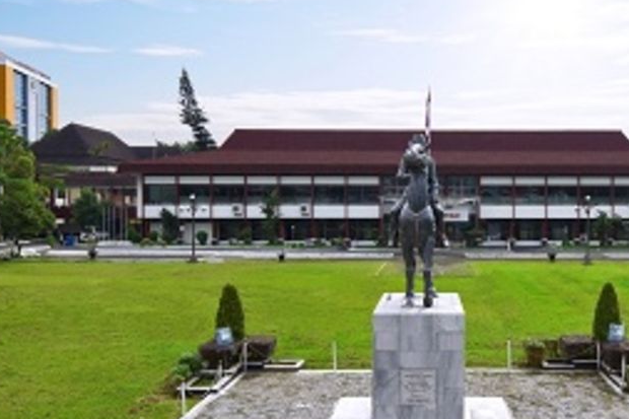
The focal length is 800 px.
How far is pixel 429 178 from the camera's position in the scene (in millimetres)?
13931

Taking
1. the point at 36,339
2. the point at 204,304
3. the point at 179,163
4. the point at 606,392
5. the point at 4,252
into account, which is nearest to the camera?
the point at 606,392

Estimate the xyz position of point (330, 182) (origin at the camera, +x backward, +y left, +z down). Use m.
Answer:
(-74.07, -1.55, -2.49)

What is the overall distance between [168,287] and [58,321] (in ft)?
34.6

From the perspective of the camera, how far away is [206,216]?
76.1m

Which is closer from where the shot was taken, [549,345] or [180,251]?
[549,345]

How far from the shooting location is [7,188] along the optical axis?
204 feet

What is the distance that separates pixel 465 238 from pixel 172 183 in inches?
1090

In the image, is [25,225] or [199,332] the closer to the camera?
[199,332]

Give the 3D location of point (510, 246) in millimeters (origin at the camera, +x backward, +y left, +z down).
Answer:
(-66117, -16579, 3088)

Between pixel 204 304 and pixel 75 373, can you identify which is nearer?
pixel 75 373

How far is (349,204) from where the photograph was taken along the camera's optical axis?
74.1 meters

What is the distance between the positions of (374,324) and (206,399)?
6.24m

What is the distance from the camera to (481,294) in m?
34.2

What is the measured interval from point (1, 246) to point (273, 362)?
4750 cm

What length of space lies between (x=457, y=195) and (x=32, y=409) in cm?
5958

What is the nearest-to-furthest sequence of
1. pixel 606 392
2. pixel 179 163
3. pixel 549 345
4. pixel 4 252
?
pixel 606 392
pixel 549 345
pixel 4 252
pixel 179 163

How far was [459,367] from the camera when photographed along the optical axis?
1274 centimetres

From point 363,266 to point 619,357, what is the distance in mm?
31086

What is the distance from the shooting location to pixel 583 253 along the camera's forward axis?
58.6 meters

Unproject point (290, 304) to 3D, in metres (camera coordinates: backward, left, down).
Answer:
(-32.38, 0.91, 3.84)

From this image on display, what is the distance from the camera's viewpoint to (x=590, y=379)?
19.0 meters

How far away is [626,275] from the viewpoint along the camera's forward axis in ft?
137
